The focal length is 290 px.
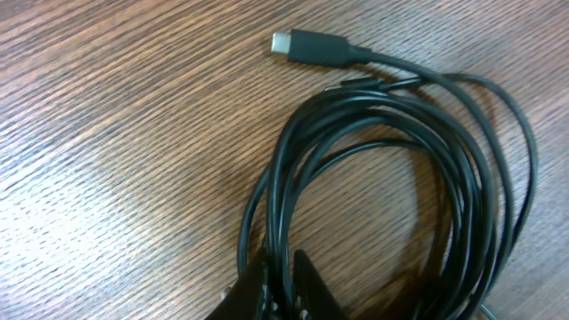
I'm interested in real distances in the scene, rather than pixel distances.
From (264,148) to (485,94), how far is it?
0.12 meters

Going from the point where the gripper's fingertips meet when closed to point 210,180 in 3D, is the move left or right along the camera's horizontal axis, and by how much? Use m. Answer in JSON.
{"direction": "left", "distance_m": 0.029}

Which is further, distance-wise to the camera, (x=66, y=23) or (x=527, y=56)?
(x=527, y=56)

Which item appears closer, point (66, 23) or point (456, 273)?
point (66, 23)

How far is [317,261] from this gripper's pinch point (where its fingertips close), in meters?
0.04

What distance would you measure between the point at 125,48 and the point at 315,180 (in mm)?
90

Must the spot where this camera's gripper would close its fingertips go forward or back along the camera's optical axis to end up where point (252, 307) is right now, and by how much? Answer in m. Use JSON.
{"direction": "back", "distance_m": 0.036}

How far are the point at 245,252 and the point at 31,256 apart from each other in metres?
0.08

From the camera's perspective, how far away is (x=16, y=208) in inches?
4.00

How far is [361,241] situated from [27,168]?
13.6 centimetres

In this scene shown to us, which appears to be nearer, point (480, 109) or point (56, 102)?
point (56, 102)

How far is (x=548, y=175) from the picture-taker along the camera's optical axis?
15.9 cm

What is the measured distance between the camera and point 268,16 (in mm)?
116

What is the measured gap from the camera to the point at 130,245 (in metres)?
0.11

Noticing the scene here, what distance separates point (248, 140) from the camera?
0.389ft

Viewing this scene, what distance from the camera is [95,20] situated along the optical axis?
0.10 metres

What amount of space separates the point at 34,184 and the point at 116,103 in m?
0.04

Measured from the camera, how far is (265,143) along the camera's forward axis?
0.12 m

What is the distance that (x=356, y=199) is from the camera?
132mm

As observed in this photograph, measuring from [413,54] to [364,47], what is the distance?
25 millimetres

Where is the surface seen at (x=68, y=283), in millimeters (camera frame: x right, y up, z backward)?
(-82, -46, -107)

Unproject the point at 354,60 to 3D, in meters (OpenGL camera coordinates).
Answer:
(0.029, 0.043, -0.122)

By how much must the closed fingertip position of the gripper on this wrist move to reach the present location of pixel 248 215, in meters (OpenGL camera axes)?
(-0.014, 0.011, -0.022)

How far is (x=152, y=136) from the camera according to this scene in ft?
0.36

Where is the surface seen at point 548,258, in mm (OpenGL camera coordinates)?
(152, -56, -164)
